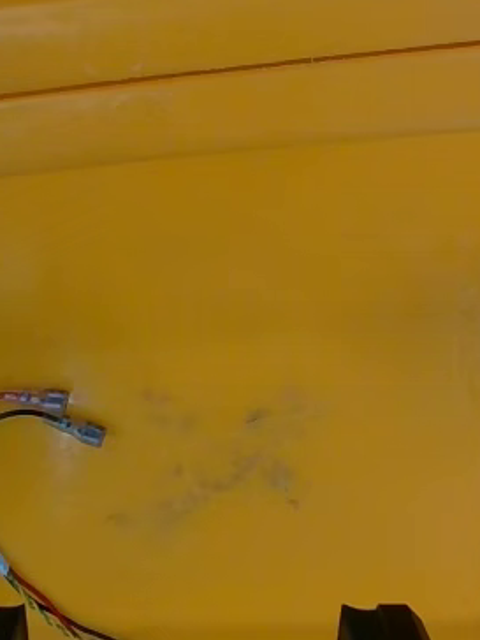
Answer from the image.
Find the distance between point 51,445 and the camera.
25.1 cm

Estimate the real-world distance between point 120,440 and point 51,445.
2.6 cm

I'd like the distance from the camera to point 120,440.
24.9 cm

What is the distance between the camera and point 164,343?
22.7 cm

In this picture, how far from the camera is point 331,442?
24.8 cm

